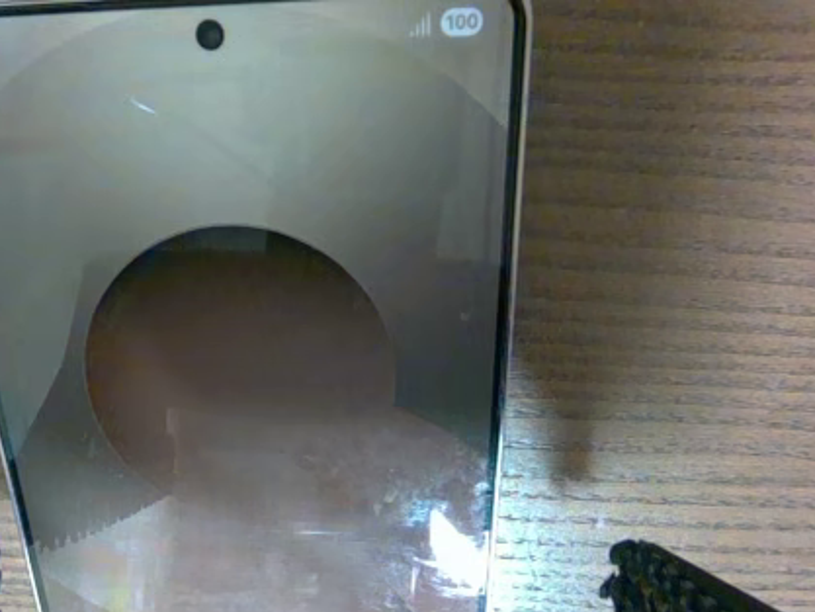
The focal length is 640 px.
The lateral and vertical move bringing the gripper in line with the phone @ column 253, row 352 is 8 mm left and 32 mm up.
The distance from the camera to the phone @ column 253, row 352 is 92 mm.
